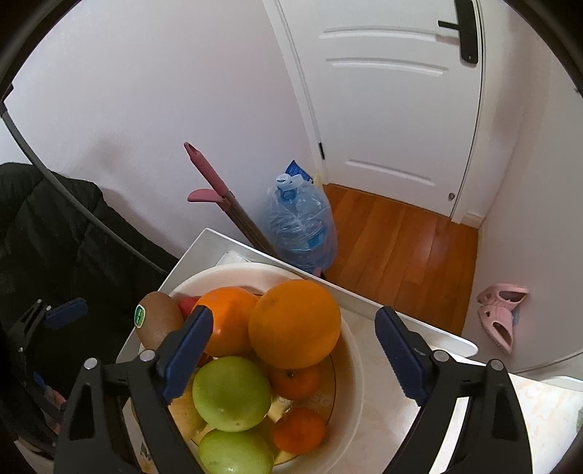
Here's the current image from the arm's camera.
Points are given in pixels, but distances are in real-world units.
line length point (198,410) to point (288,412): 6 cm
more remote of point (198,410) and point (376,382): Point (376,382)
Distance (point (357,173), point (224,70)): 85 cm
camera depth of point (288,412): 11 cm
